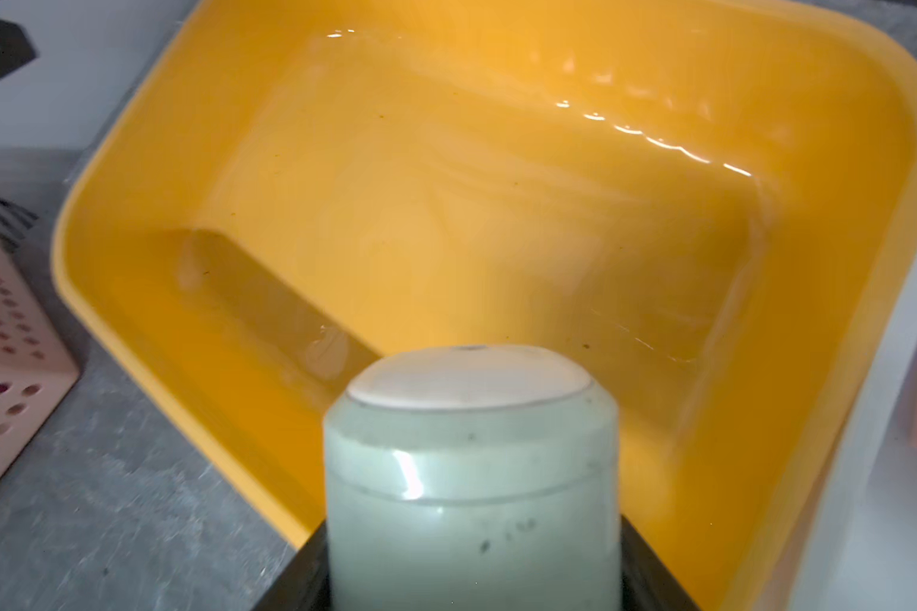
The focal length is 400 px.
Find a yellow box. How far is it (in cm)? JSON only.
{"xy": [607, 161], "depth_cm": 21.8}
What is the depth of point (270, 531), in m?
0.224
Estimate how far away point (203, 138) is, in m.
0.262
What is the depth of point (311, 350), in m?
0.241
